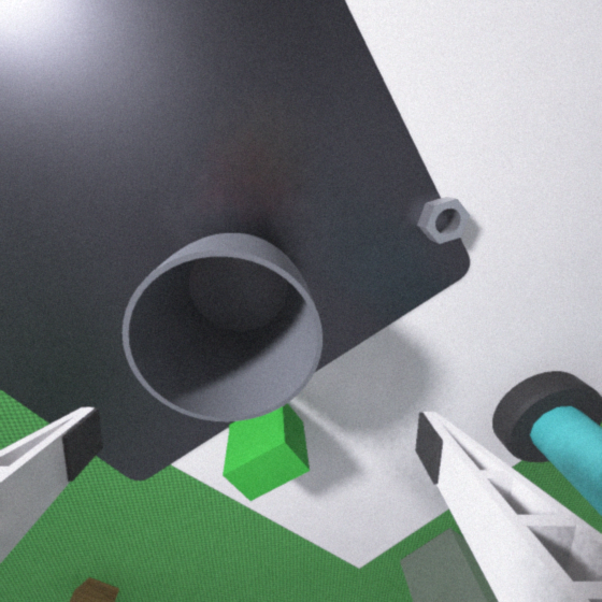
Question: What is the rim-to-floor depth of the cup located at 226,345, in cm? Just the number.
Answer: 7.6

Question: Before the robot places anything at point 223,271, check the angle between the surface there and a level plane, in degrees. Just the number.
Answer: 0

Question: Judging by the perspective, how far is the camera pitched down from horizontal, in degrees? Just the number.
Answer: 66

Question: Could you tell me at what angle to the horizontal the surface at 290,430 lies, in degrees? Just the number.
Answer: 90

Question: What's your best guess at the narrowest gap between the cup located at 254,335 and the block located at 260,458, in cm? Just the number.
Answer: 5.9

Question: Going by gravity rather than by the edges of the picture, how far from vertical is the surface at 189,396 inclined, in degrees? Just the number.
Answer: 1

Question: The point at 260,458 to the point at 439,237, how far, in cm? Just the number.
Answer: 19.4

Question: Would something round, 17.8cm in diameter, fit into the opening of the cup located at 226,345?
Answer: No

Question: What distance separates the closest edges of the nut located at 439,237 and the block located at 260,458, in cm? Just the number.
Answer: 16.6

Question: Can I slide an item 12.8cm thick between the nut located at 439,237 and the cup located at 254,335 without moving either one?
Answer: No

